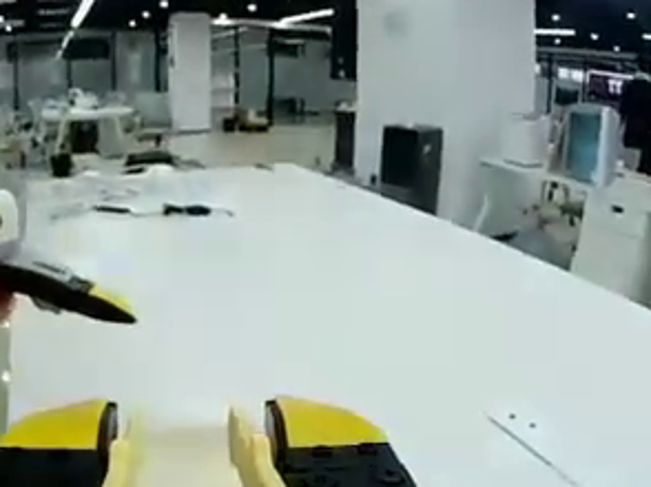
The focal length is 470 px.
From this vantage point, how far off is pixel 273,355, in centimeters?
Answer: 69.9 centimeters
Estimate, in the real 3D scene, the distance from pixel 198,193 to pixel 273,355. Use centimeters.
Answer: 97.3 centimeters
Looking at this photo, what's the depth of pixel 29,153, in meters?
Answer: 4.798 meters
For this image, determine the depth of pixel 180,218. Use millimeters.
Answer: 1285 millimeters
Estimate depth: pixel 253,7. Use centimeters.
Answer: 543.3 centimeters
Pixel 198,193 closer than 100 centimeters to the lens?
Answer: no
